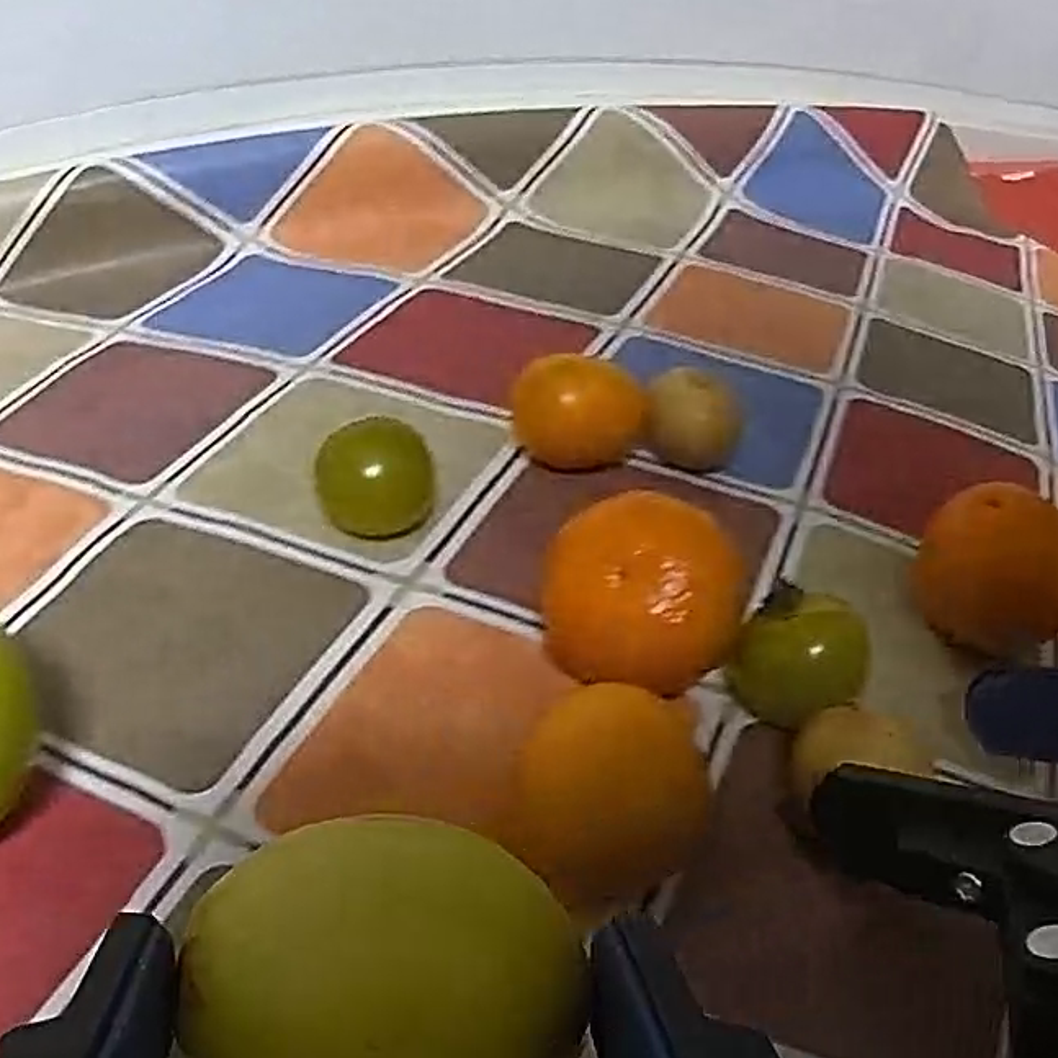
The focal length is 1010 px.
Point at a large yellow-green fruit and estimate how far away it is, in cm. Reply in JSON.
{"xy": [386, 1009], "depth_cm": 9.6}
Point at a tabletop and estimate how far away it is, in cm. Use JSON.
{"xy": [149, 617], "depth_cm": 21.9}
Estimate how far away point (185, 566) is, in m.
0.23
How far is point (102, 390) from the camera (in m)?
0.29
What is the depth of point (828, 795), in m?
0.15
